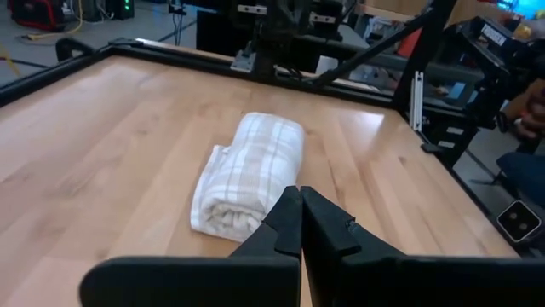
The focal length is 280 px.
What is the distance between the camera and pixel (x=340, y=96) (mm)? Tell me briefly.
Relative to the camera, pixel (x=340, y=96) sits at a depth of 722 mm.

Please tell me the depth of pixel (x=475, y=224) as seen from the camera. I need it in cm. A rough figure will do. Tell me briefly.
The camera sees pixel (x=475, y=224) at a depth of 39 cm.

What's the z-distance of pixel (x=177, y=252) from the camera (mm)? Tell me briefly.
The z-distance from the camera to pixel (x=177, y=252) is 266 mm.

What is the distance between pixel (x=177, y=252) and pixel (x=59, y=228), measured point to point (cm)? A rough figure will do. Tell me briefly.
The direct distance between pixel (x=177, y=252) and pixel (x=59, y=228) works out to 12 cm.

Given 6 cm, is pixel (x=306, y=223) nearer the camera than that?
No

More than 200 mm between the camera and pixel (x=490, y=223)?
Yes

